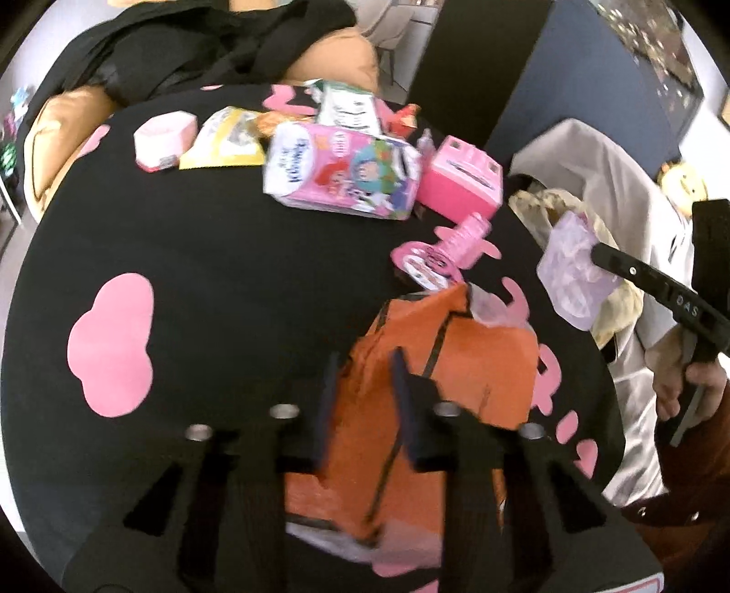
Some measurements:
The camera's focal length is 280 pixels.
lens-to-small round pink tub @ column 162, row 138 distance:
0.170 meters
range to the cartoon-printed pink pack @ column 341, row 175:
0.188 meters
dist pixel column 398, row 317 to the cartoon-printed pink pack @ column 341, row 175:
0.114 meters
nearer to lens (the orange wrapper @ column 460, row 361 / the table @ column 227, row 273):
The orange wrapper
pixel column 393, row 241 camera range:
0.213 meters
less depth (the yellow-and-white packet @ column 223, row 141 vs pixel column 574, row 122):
The yellow-and-white packet @ column 223, row 141
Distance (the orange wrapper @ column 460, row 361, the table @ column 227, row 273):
0.141 meters
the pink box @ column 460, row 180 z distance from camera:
0.220 meters
